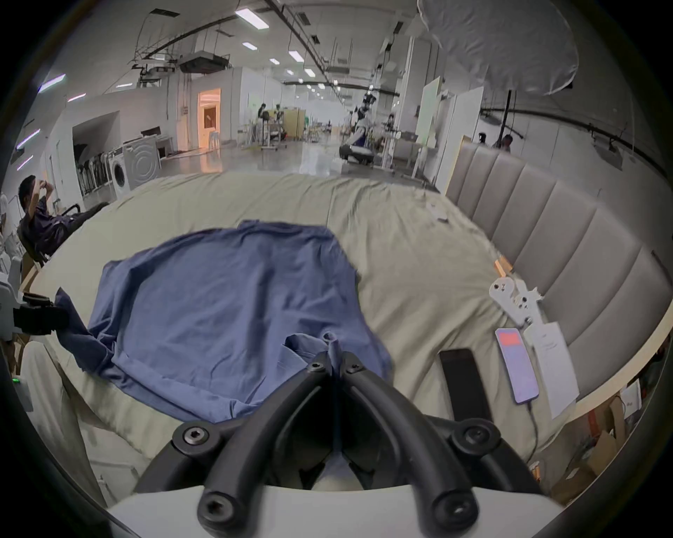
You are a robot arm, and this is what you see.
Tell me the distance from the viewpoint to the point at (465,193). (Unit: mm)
758
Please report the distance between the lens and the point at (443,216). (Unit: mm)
675
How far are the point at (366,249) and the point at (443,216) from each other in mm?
426
